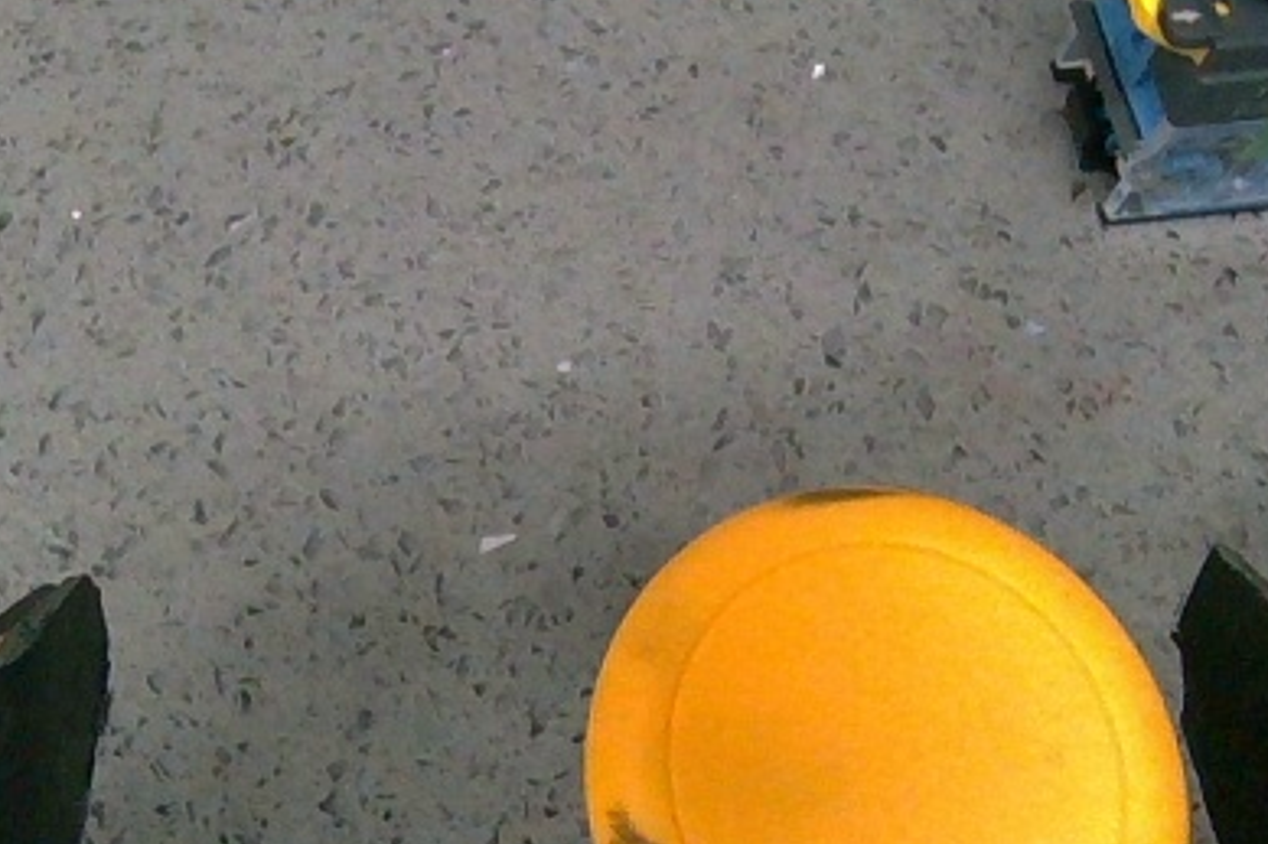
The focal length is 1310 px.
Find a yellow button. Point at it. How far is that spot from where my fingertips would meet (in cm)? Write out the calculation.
Where the fingertips would meet: at (614, 610), depth ≈ 10.2 cm
Yellow button: at (888, 806), depth ≈ 8.2 cm
Ahead = object depth − fingertip depth = 8.2 − 10.2 = -2.0 cm
Right of the fingertips ≈ 1.6 cm
Down from the fingertips ≈ 0.8 cm
Straight-line distance = √(ahead² + right² + down²) = √((-2.0)² + 1.6² + 0.8²) = 2.7 cm
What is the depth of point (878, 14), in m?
0.203
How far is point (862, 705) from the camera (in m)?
0.085
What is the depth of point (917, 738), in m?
0.084
